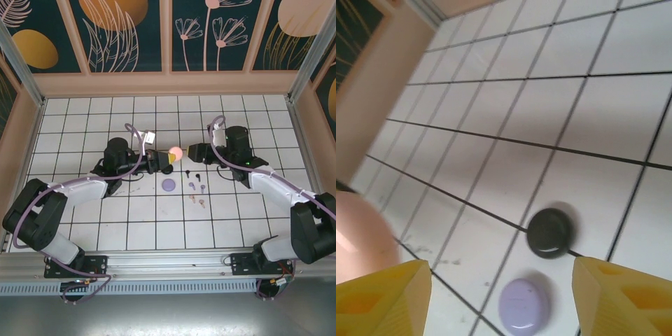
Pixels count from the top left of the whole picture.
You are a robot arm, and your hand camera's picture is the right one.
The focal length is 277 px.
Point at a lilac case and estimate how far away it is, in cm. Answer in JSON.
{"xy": [524, 305], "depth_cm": 24.4}
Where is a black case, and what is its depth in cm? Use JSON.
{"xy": [550, 233], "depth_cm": 25.8}
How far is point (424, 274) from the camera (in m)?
0.087
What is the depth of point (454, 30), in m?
0.651
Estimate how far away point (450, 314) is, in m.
0.314
